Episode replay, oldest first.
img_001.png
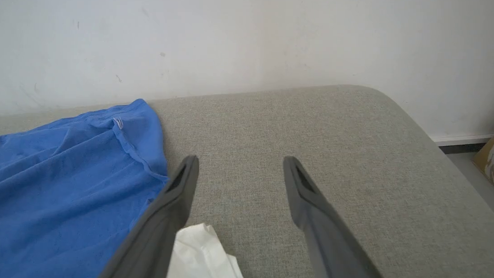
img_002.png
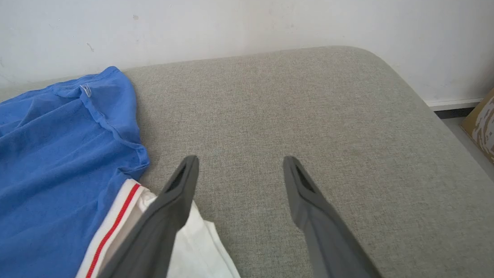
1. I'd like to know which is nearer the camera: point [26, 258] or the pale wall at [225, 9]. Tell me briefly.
Point [26, 258].
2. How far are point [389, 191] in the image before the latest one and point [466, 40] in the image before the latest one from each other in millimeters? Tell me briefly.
Straight line: 471 millimetres.
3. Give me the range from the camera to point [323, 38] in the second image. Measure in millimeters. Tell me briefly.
Its depth is about 496 millimetres.
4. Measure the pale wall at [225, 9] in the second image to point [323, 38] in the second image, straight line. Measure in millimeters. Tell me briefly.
Around 227 millimetres.
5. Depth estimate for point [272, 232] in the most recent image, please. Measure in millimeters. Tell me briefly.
185 millimetres from the camera.
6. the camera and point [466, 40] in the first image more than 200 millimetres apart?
yes
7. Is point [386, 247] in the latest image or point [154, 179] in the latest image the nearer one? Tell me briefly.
Point [386, 247] in the latest image is in front.
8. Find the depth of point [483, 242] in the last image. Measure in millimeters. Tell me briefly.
Somewhere near 179 millimetres.
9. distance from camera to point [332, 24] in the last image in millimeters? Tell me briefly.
I'd estimate 471 millimetres.
